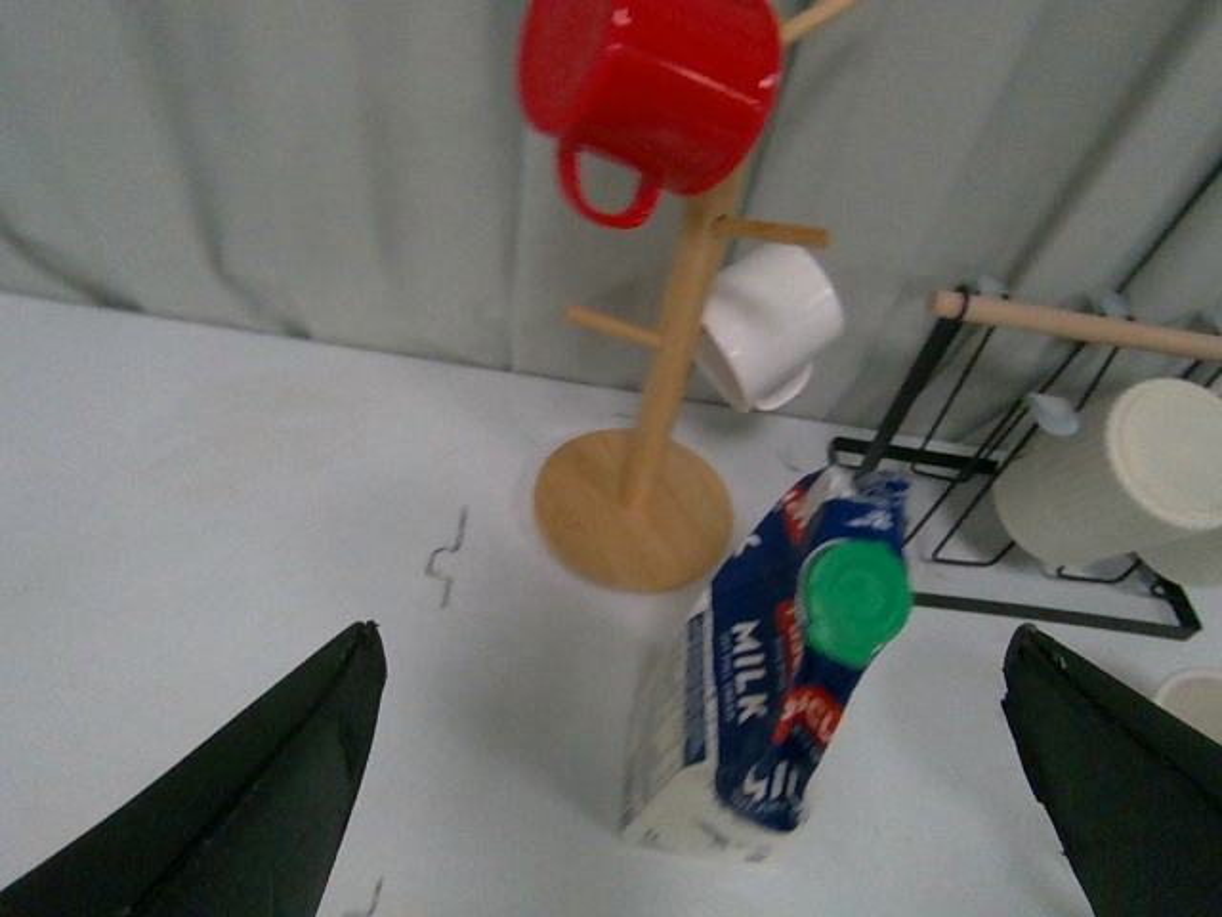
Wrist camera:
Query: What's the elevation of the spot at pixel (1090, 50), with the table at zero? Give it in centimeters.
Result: 27 cm.
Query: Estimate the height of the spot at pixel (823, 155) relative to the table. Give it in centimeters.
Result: 21 cm.
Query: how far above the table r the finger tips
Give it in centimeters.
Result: 29 cm.
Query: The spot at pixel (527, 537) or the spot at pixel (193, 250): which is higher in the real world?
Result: The spot at pixel (193, 250).
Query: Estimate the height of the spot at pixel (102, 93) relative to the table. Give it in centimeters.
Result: 18 cm.
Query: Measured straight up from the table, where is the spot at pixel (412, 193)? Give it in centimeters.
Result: 15 cm.
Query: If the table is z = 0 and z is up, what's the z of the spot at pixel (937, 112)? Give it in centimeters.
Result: 24 cm.
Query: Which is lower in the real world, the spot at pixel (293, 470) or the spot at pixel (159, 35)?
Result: The spot at pixel (293, 470).
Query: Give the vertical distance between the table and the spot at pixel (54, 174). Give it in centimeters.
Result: 12 cm.
